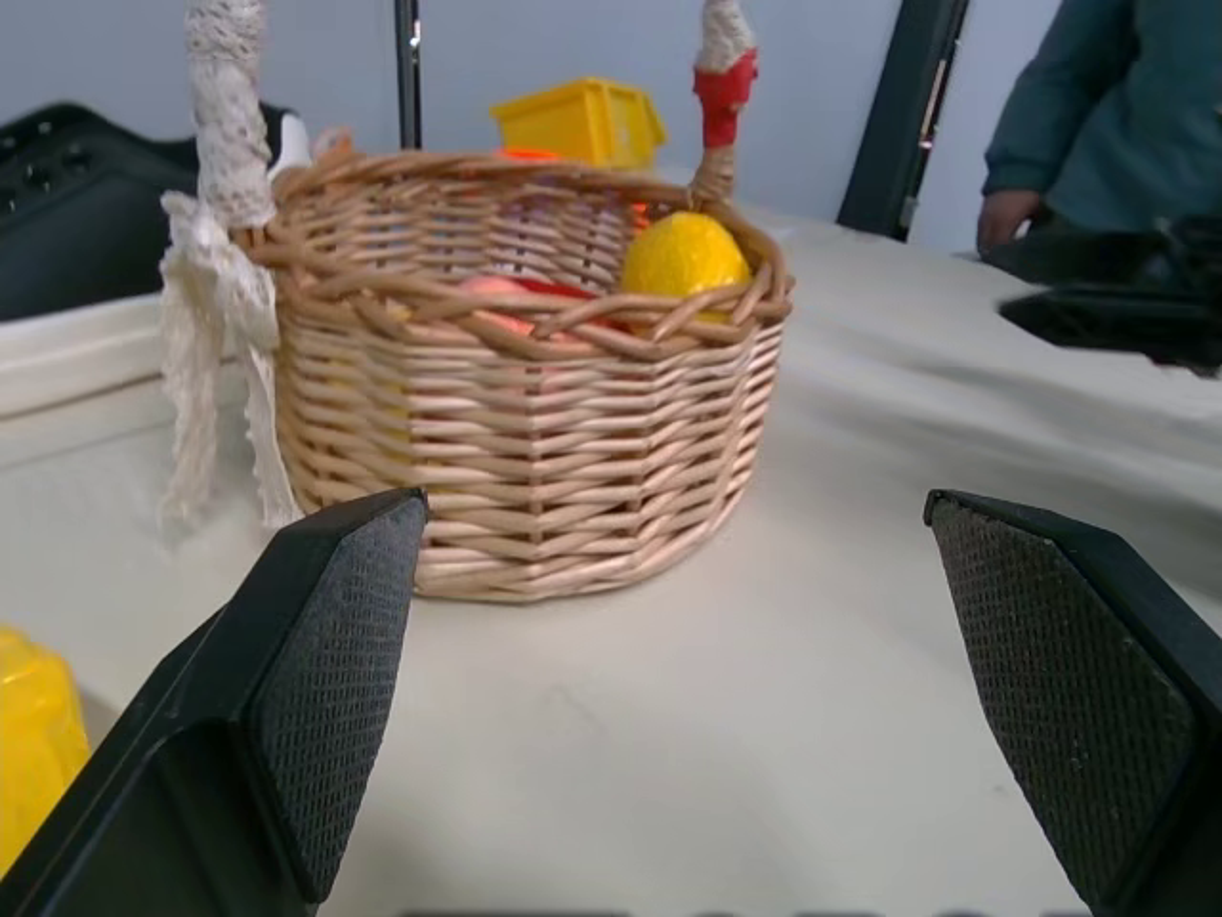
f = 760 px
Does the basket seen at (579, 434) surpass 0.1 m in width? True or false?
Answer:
true
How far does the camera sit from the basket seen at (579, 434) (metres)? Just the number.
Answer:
0.218
